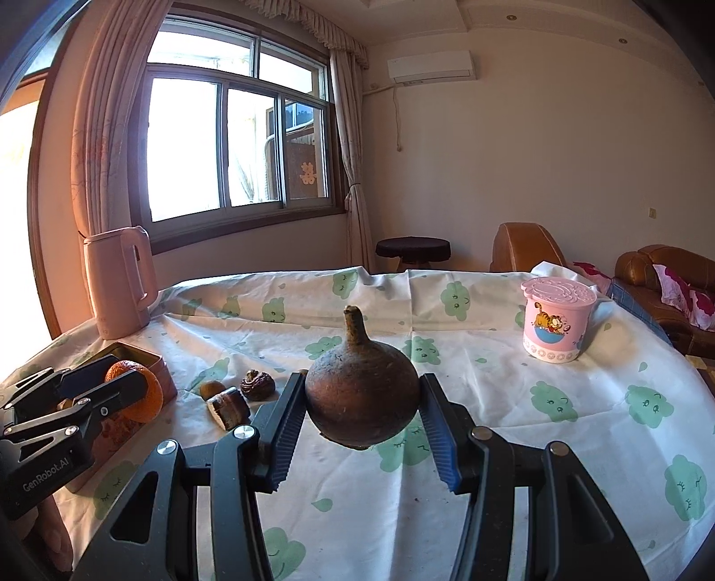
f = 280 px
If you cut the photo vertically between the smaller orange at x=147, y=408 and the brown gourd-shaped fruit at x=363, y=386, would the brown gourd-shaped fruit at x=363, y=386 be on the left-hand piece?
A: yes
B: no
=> B
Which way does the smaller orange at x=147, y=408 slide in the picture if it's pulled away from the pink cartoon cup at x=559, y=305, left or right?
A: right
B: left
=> B
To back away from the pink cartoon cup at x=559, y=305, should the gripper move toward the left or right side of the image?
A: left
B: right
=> A
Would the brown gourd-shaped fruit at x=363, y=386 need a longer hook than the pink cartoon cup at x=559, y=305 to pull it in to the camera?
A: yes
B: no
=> B
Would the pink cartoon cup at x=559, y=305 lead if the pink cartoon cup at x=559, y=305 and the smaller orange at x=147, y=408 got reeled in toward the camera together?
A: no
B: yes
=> A
